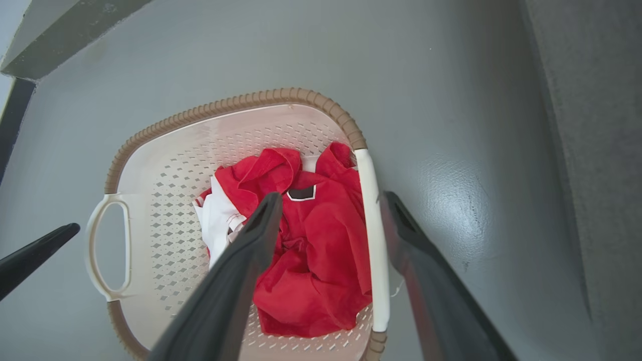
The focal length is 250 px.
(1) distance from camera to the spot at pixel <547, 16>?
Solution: That's 134 mm.
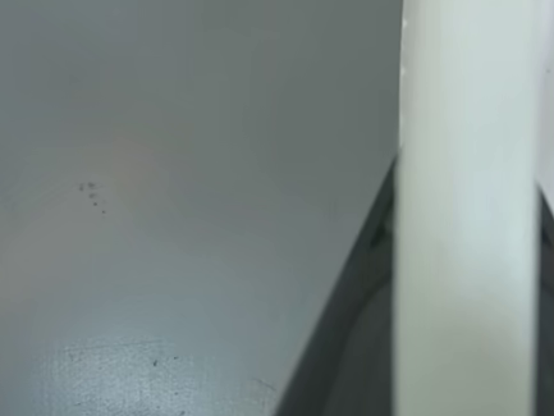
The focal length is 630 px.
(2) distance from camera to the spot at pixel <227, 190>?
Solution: That's 212 mm.
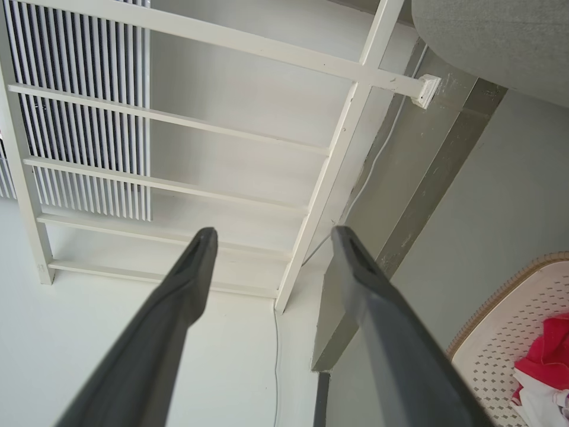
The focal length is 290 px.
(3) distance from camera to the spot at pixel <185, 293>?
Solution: That's 80 mm.
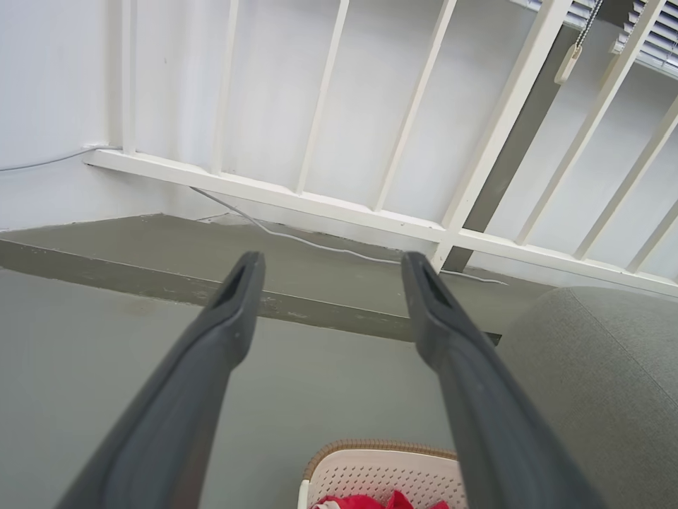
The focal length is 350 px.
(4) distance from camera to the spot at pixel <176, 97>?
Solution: That's 770 mm.
